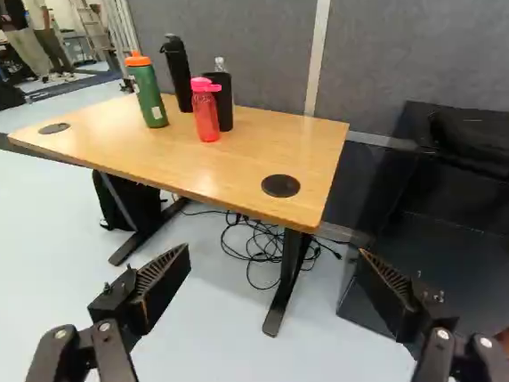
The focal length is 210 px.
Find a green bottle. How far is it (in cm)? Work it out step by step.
Pixel: (149, 93)
Edges: (136, 93), (157, 86)
Span in pixels = √((157 − 136)² + (93 − 86)²) = 22 px
True span ≈ 6.9 cm
Depth = focal length × true span ÷ span in pixels = 210 × 6.9 ÷ 22 = 65.9 cm
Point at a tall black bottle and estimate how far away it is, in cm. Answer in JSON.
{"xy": [179, 77], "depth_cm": 79.1}
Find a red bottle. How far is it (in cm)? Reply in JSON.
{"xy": [205, 114], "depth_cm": 62.4}
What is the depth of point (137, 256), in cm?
113.5
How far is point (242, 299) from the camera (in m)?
0.956
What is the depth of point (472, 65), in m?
0.635
